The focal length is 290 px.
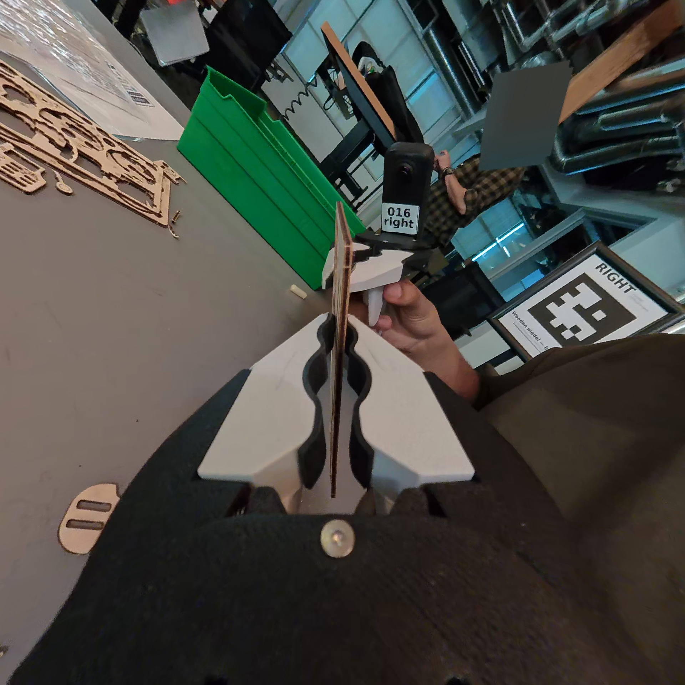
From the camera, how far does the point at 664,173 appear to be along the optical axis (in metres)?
2.57

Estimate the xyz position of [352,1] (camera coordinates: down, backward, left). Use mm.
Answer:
(-5763, -4864, -172)

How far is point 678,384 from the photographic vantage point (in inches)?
9.27

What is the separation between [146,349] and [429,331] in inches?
10.24

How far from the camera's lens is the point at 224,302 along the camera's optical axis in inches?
11.11

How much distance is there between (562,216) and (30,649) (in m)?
5.32

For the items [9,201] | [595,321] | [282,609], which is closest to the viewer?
[282,609]

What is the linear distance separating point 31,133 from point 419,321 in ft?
1.17

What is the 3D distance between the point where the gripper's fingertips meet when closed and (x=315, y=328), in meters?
0.04

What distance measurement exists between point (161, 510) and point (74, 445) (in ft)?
0.41

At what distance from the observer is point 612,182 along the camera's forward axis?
3.19 m

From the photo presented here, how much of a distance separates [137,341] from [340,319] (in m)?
0.16

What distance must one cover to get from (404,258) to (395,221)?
0.305 feet

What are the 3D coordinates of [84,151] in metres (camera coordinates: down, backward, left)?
(-0.162, -0.243, 0.219)

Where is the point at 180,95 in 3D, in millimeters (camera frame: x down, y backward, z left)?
(-2053, -2388, 1348)

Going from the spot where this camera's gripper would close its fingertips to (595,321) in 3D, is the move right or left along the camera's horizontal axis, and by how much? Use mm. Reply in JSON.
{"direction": "right", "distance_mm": 606}

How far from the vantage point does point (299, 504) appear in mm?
211

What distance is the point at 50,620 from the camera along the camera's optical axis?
0.11 metres

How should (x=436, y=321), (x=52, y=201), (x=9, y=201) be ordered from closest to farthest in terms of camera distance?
1. (x=9, y=201)
2. (x=52, y=201)
3. (x=436, y=321)

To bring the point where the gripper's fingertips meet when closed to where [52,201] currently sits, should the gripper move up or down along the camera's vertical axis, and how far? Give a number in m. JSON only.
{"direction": "up", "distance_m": 0.085}

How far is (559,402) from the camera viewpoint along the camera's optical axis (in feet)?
0.94

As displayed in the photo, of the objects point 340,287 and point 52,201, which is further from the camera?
point 52,201

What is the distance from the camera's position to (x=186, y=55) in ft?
7.18

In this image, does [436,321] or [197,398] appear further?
[436,321]

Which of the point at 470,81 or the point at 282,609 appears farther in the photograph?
the point at 470,81

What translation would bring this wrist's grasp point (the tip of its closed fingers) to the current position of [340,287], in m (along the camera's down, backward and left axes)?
(-0.007, 0.038, 0.001)

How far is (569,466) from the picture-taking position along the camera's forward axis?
23.1cm
